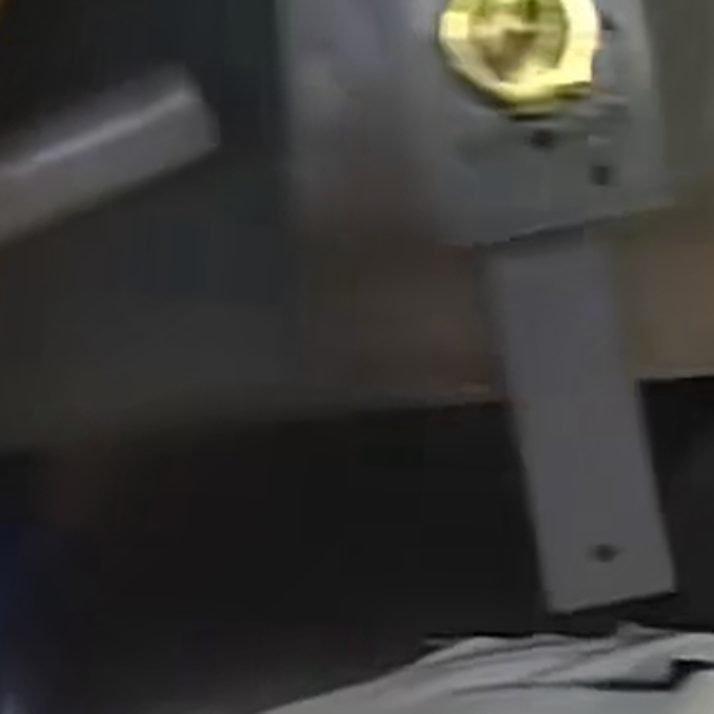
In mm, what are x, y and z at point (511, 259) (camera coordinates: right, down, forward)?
(34, -22, 324)

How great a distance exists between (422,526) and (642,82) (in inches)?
9.17

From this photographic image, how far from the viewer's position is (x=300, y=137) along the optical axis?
0.329 metres

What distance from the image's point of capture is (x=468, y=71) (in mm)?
273

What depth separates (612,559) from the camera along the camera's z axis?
1.074 feet

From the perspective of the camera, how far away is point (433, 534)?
482 millimetres

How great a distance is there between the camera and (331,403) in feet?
1.131

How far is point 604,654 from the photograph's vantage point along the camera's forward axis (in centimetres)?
46.7

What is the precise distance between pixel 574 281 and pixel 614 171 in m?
0.049

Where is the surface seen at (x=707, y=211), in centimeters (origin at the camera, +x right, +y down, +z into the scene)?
(7.9, -3.3, 32.3)

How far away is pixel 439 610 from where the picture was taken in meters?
0.482

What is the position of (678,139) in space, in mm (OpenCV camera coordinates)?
(72, -49, 321)

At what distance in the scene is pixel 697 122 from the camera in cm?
32.1

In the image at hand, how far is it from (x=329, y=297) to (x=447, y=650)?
18.9 cm

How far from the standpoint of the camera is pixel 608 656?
46.5 cm
